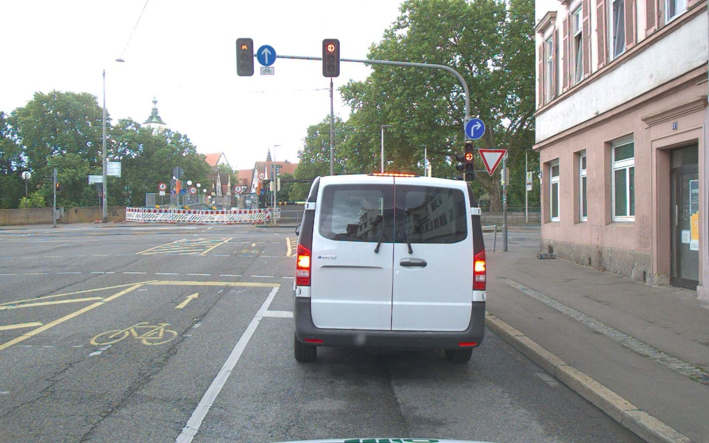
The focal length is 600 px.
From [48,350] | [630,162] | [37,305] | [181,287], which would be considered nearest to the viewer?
[48,350]

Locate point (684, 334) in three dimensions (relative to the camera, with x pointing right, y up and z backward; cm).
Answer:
(409, -140, -751)

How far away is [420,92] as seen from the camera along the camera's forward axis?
44.4 m

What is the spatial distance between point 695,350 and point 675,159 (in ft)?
18.8

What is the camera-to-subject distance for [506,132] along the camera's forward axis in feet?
162

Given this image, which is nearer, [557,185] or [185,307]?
[185,307]

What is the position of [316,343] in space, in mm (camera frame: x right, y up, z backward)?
(-384, -1057, -5259)

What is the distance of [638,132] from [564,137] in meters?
4.66

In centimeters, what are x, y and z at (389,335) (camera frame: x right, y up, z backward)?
(26, -100, -532)

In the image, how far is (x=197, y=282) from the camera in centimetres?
1197

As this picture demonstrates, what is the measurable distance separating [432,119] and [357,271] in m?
37.2

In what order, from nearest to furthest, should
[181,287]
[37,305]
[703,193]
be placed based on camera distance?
[37,305] < [703,193] < [181,287]

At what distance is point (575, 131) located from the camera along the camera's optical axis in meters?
15.8

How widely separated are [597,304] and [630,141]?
505 centimetres

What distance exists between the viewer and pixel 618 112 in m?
13.0

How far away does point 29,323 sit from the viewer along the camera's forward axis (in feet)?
25.9

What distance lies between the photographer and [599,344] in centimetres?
689

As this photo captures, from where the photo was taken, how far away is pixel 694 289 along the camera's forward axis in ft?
35.0

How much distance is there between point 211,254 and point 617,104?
12.0m

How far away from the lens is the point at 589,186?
49.7ft

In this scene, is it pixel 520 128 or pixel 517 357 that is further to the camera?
pixel 520 128

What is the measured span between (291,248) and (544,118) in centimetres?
937

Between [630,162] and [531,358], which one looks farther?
[630,162]
